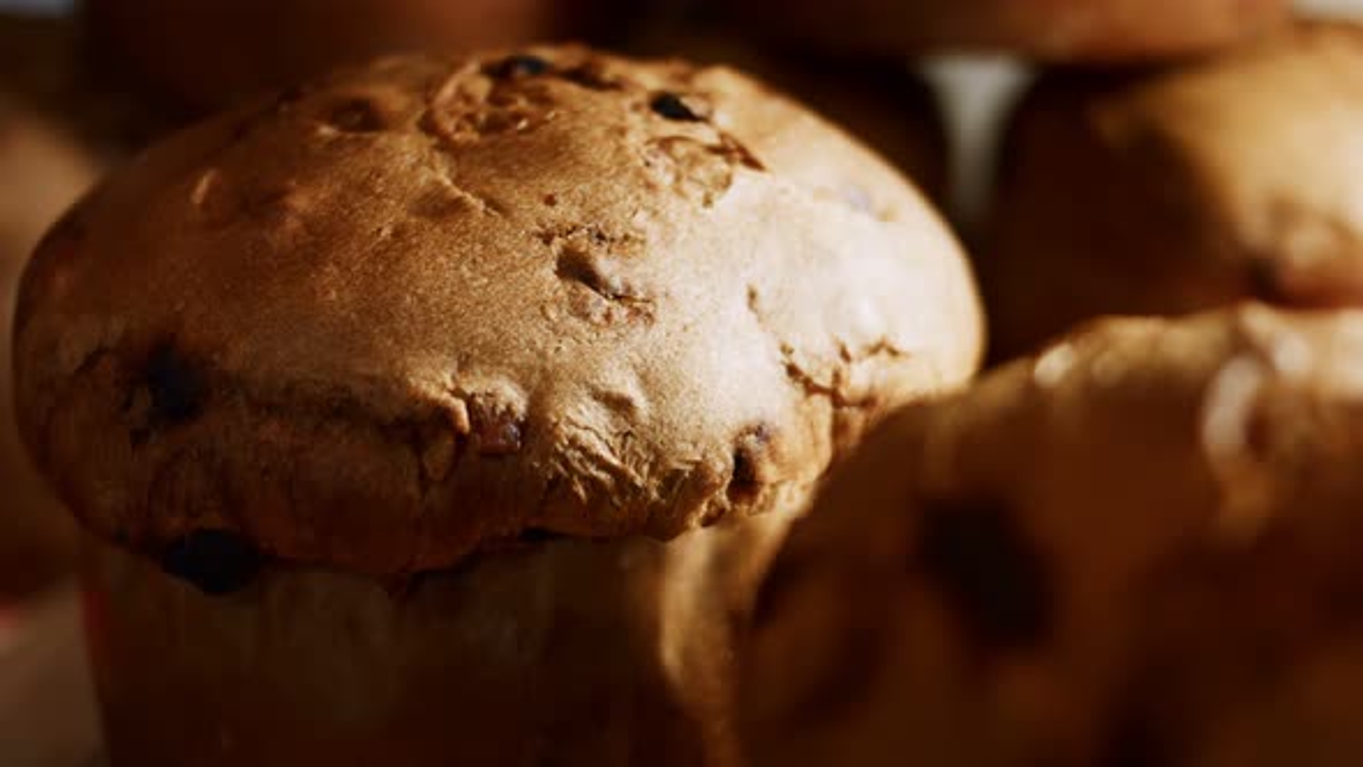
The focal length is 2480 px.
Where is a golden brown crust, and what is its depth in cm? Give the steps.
Position in the image: (481, 313)
Edges: (24, 354), (959, 264)
Size in the image = sqrt((959 - 24)^2 + (354 - 264)^2) = 939 px
Physical size: about 14.5 cm
Distance from the camera = focal length * physical size / size in the image = 2480 * 14.5 / 939 = 38.3 cm
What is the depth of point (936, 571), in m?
0.318
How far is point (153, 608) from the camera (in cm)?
40.0
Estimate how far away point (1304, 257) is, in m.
0.516
